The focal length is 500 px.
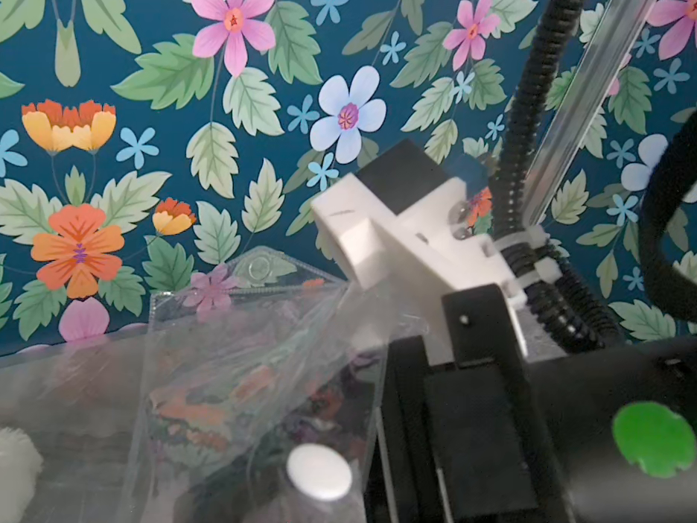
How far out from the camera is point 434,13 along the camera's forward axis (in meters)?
0.483

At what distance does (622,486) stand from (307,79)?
39.6 centimetres

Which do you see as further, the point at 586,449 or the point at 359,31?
the point at 359,31

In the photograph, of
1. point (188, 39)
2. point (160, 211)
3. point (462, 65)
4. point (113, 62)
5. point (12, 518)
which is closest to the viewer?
point (12, 518)

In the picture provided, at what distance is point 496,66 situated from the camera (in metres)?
0.574

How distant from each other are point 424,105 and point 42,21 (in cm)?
36.3

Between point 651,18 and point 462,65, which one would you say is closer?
point 462,65

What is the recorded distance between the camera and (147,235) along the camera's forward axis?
42.5 centimetres

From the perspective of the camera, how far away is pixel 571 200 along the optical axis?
2.390ft

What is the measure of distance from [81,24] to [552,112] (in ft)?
1.891

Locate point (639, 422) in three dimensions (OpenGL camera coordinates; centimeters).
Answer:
(6.1, -3.2, -11.1)

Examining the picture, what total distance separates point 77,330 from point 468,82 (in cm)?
46.2

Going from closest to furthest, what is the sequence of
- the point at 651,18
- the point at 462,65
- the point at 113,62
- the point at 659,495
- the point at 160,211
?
the point at 659,495, the point at 113,62, the point at 160,211, the point at 462,65, the point at 651,18

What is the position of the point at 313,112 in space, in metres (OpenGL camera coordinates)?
(-0.035, 0.128, -0.462)

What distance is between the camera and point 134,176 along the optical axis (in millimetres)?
391

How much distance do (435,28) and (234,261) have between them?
0.289m

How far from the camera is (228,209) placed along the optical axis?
0.462m

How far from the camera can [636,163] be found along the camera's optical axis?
2.168ft

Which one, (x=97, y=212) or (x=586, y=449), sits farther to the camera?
(x=97, y=212)

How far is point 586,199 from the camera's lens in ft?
2.339

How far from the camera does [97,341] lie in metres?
0.424

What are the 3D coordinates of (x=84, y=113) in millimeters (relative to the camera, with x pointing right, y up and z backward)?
(-191, 99, -344)

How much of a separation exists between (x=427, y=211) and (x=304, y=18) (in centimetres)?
30.0
